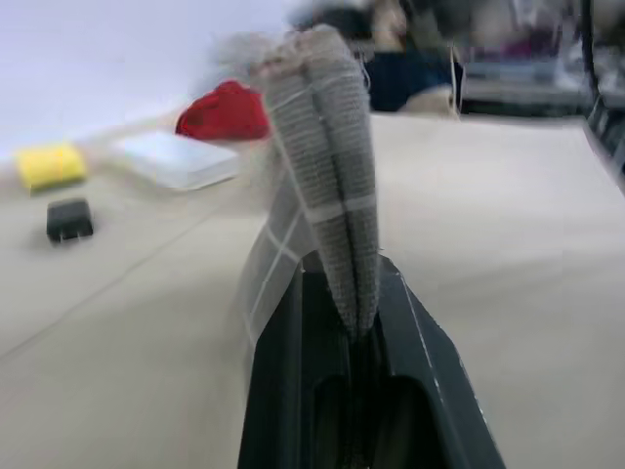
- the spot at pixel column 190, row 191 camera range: 426 mm.
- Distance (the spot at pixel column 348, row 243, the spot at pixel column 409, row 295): 17 mm.
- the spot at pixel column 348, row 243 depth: 62 mm.
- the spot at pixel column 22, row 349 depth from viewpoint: 230 mm.
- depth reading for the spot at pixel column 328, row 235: 62 mm.
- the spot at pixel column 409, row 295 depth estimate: 70 mm.
